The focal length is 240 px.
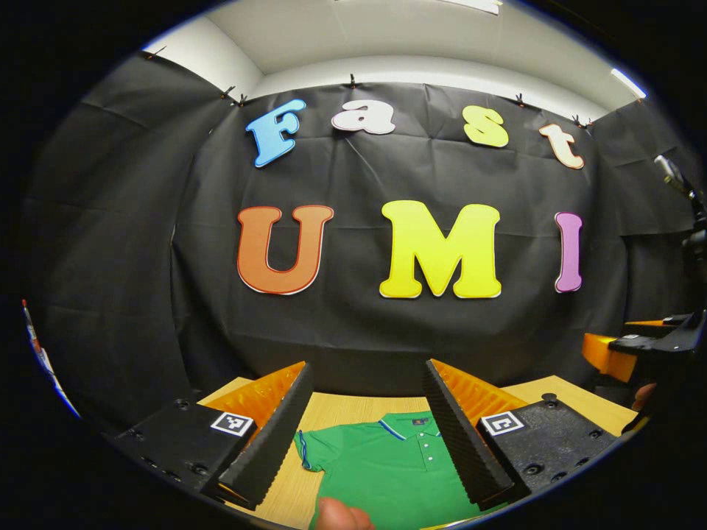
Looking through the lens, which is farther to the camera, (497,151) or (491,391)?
(497,151)

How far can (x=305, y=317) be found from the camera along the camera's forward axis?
0.642 meters

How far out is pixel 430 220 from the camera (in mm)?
635

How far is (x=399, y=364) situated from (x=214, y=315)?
1.949 ft

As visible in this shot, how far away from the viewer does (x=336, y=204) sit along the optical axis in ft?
2.251

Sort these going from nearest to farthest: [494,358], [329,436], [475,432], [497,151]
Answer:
[475,432] < [329,436] < [494,358] < [497,151]

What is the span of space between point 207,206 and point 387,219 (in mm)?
606

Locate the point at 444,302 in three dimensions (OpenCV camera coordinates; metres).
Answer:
(0.249, 0.119, 0.606)

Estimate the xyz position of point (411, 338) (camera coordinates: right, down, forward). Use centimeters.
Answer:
(15.5, 23.0, 59.9)

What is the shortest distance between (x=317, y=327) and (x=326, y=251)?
0.247 m

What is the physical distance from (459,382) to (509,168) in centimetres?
85.8

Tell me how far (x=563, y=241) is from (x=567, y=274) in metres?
0.133

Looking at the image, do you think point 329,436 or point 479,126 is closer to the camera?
point 329,436

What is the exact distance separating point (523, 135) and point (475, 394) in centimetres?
107.2

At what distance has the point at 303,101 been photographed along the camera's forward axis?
742 mm

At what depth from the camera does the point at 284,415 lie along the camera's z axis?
0.087m

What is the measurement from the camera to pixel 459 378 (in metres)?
0.112

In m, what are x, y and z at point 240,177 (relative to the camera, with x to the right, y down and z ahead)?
(-0.411, -0.353, 0.724)

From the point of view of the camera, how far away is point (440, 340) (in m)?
0.590

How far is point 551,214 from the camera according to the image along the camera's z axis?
58.4cm

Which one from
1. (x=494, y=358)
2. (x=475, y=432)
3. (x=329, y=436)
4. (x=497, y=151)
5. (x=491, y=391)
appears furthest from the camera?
(x=497, y=151)

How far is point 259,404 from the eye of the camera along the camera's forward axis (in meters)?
0.089

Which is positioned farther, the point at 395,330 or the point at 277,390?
the point at 395,330
